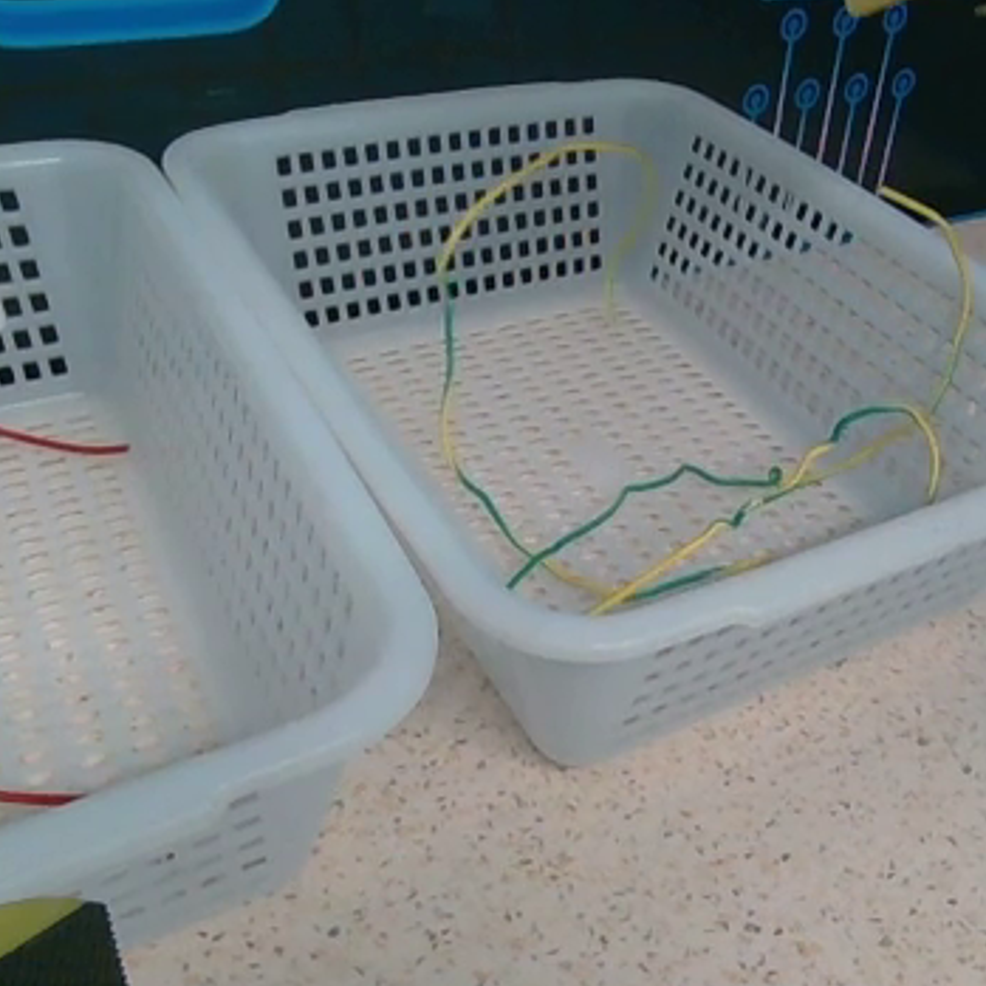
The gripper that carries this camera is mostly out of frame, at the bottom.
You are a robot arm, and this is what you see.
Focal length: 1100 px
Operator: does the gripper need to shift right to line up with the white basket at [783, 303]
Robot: Yes
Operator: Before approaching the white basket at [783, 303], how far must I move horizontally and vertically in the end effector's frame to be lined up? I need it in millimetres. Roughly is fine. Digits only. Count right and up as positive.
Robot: (59, -54)
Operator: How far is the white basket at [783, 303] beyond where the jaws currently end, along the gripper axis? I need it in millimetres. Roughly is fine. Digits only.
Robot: 442
